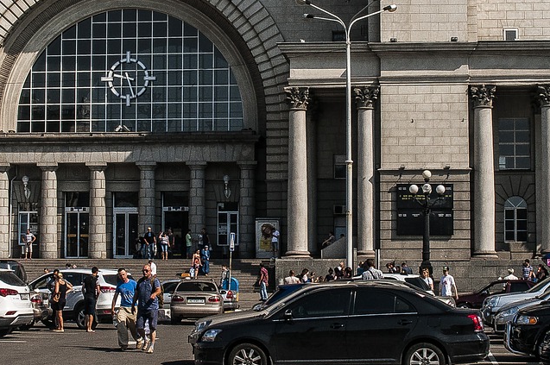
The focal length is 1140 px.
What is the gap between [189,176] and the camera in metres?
54.7

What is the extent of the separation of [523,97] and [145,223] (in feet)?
60.6

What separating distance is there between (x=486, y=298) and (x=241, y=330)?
17165 mm

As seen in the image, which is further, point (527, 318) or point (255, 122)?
point (255, 122)

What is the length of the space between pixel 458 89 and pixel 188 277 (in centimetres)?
1533

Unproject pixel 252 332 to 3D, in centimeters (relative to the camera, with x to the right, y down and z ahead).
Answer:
(-38, 253, 1930)

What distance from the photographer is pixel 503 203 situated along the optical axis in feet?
167

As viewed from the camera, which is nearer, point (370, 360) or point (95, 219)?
point (370, 360)

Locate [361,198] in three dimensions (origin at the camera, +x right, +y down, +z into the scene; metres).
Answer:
(3.62, 0.65, 47.72)

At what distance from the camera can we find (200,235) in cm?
5246

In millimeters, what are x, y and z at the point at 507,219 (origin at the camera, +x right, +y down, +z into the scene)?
(10420, 1662, 51146)

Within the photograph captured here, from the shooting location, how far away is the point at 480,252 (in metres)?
47.4

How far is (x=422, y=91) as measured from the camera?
1894 inches

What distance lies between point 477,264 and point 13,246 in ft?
73.4

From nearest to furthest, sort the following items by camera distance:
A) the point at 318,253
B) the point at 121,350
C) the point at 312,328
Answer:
1. the point at 312,328
2. the point at 121,350
3. the point at 318,253

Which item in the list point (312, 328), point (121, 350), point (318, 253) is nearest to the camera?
point (312, 328)

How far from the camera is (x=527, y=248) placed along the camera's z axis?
50.4m

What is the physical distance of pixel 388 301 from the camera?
19351 mm

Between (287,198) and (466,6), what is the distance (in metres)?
11.9

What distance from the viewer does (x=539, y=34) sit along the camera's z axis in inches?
2032

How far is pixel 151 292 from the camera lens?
986 inches

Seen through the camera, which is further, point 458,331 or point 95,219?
point 95,219

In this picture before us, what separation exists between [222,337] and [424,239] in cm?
2116
